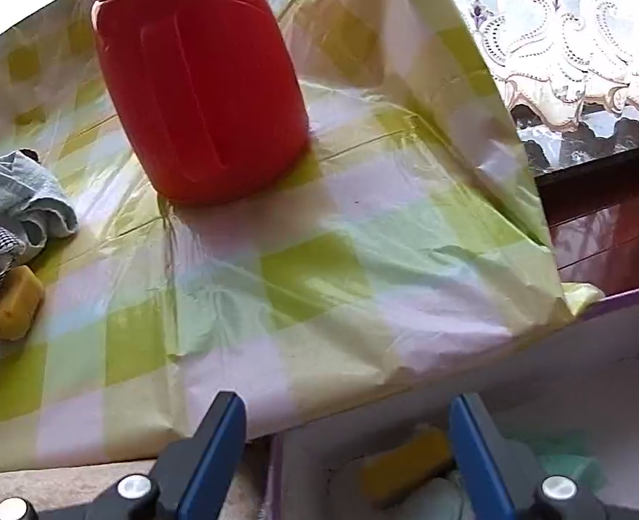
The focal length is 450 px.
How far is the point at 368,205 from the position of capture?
282 millimetres

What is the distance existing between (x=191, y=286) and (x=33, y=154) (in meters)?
0.37

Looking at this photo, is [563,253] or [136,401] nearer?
[136,401]

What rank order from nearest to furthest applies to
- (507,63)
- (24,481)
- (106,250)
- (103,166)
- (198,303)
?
(24,481) < (198,303) < (106,250) < (103,166) < (507,63)

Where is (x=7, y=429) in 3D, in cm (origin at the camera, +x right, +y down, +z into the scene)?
(-21.5, 11.0, 23.3)

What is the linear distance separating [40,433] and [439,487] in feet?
0.83

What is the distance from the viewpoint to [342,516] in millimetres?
267

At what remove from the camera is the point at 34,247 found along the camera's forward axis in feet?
1.05

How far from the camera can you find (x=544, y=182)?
3.350 feet

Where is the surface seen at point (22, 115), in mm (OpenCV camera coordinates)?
(-455, -226, 545)

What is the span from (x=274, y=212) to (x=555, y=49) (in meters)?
0.89

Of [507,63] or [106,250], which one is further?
[507,63]

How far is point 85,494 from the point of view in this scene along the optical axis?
16.9 cm

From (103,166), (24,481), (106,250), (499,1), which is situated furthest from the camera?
(499,1)

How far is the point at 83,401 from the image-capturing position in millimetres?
235

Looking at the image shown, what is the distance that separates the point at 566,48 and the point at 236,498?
3.384 feet

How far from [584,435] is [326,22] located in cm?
41.5

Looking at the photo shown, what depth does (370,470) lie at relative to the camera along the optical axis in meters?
0.26

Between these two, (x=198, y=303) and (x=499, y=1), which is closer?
(x=198, y=303)

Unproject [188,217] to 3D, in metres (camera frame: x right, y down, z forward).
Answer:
(-0.096, -0.032, 0.318)

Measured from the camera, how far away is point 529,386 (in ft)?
0.95

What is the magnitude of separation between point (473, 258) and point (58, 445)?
26.8 cm

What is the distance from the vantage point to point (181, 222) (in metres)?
0.32
